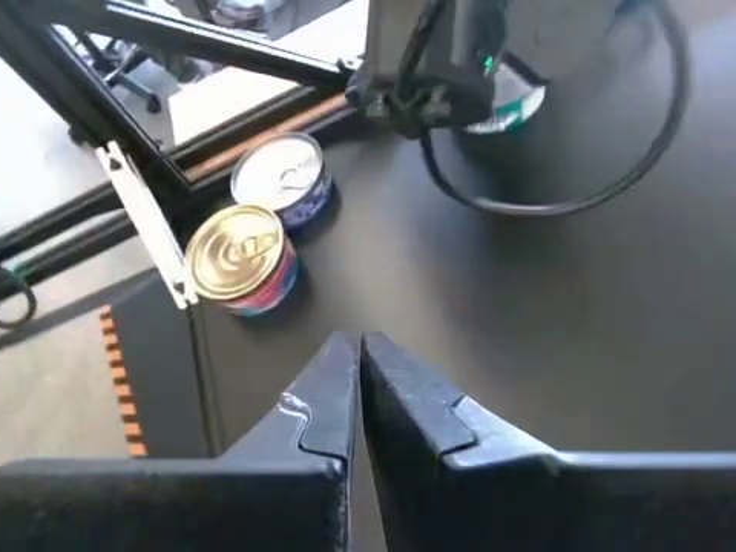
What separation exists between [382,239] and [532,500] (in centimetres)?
37.1

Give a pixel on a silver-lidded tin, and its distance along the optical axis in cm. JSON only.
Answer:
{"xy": [285, 183], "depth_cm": 42.3}

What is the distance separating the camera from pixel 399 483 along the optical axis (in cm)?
7.6

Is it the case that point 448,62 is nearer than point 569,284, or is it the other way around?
point 448,62

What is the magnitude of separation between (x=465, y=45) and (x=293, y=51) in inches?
9.15

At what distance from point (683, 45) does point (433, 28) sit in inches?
12.52

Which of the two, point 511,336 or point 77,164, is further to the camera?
point 77,164

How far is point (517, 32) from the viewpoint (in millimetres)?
278

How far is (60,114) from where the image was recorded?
363mm

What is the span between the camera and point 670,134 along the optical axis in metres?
0.39

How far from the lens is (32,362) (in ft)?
5.09

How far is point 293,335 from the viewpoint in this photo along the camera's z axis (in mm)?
388

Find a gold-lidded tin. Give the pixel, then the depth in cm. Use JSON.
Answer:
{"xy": [239, 259], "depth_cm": 38.7}

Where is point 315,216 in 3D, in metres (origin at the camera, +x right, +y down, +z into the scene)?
(-0.047, -0.052, 0.436)

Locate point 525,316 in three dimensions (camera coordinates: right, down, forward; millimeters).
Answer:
(105, 27, 349)

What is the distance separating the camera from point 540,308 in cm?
34.9

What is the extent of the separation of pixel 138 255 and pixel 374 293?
25.3 centimetres

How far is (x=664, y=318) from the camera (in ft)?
1.07

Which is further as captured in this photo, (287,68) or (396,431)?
(287,68)
